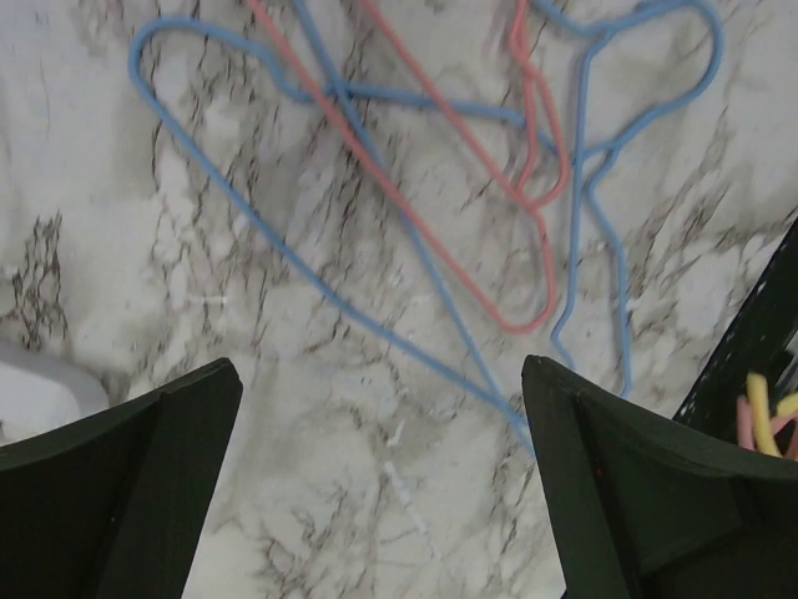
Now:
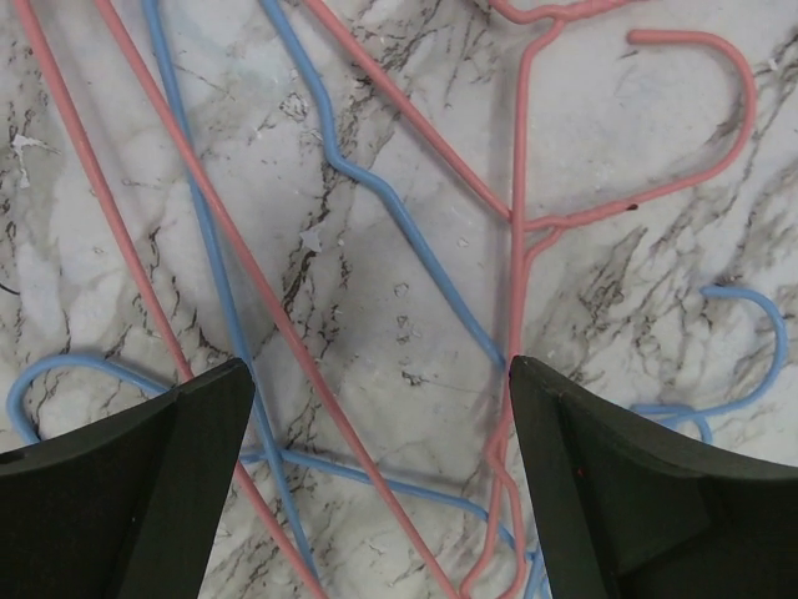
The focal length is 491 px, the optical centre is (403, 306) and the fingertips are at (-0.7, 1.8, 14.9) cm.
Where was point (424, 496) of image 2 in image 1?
[471, 112]
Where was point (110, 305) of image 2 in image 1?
out of view
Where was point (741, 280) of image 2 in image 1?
out of view
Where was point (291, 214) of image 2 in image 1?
out of view
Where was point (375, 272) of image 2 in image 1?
out of view
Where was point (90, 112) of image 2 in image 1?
out of view
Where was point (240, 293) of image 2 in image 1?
out of view
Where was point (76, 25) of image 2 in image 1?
out of view
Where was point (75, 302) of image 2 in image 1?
out of view
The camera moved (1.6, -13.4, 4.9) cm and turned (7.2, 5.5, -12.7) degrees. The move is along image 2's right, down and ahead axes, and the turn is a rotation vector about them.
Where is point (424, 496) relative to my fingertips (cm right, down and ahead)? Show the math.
Match in image 1: (471, 112)
Lens distortion: small
Without the rotation = (471, 112) rotated by (-7.2, -5.5, 12.7) degrees = (454, 195)
Shift in y = 195 − 496 = -301 px
Pixels from centre = 195 − 306 = -111 px
Depth = (focal length × move down − pixels from centre × move ahead) ÷ shift = (491 × (-13.4) − (-111) × 4.9) ÷ (-301) = (-6579.4 − (-543.9)) ÷ (-301) = -6035.5 ÷ (-301) = 20.1 cm
Right of the camera = (x − centre x) × depth ÷ focal length = (424 − 403) × 20.1 ÷ 491 = 0.9 cm
Down from the camera = (y − centre y) × depth ÷ focal length = (496 − 306) × 20.1 ÷ 491 = 7.8 cm
From the fingertips = (right, down, depth) − fingertips = (0.9, 7.8, 20.1) − (-0.7, 1.8, 14.9) = (1.6, 6.0, 5.2) cm
Between the fingers? no
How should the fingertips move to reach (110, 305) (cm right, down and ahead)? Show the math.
Match in image 1: out of view, so can't triangulate
Depth by eye ≈ 16.3 cm
Right of the camera ≈ -9.9 cm
Down from the camera ≈ 0.0 cm
From the fingertips = (right, down, depth) − fingertips = (-9.9, 0.0, 16.3) − (-0.7, 1.8, 14.9) = (-9.2, -1.8, 1.4) cm
Between the fingers? no
